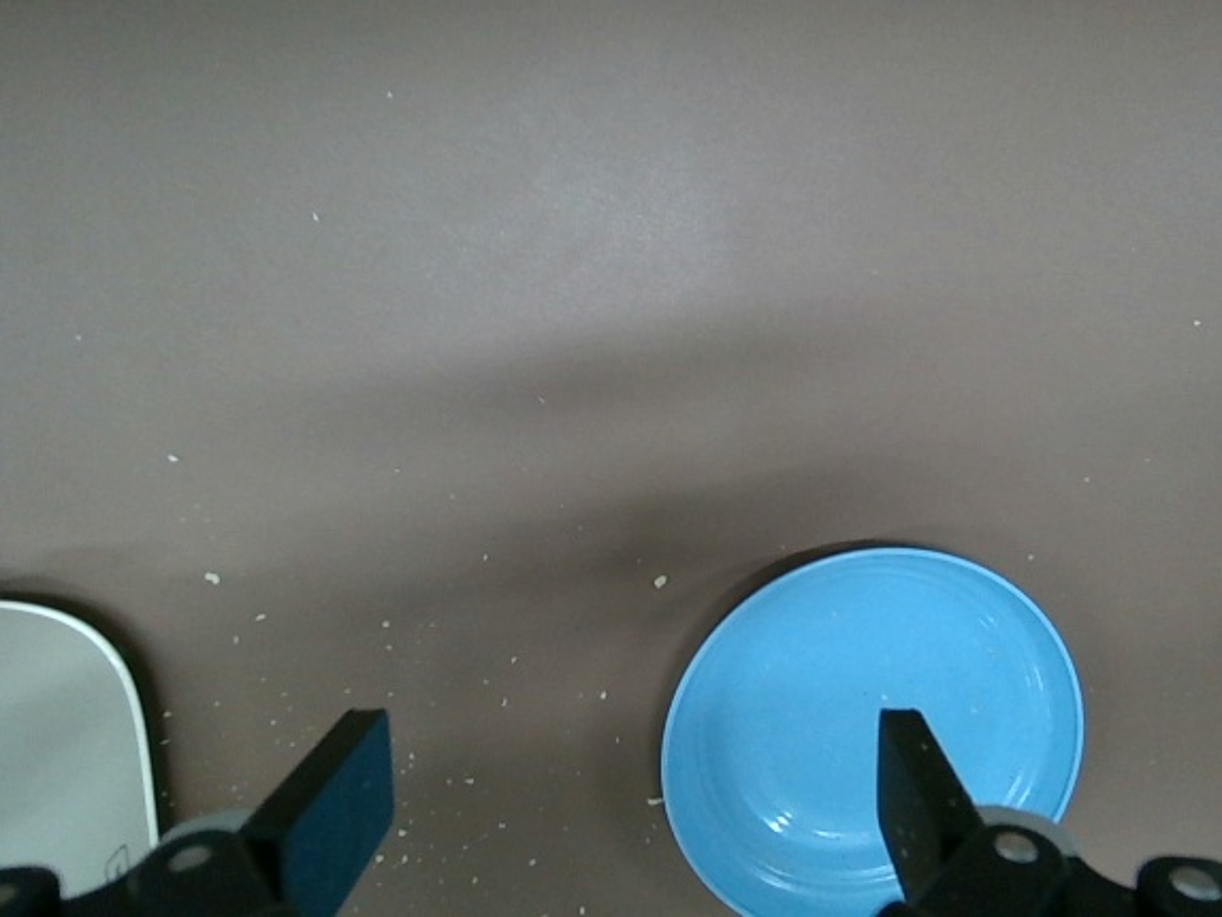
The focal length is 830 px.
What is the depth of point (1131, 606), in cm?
40.7
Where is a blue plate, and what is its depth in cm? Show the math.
Pixel: (869, 630)
Edges: (673, 828), (1052, 627)
Size in pixels = sqrt((1052 - 673)^2 + (828 - 627)^2) = 429 px
Physical size ≈ 19.9 cm
Depth = focal length * physical size / size in pixels = 830 * 19.9 / 429 = 38.5 cm
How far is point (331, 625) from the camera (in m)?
0.37
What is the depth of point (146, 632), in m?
0.36
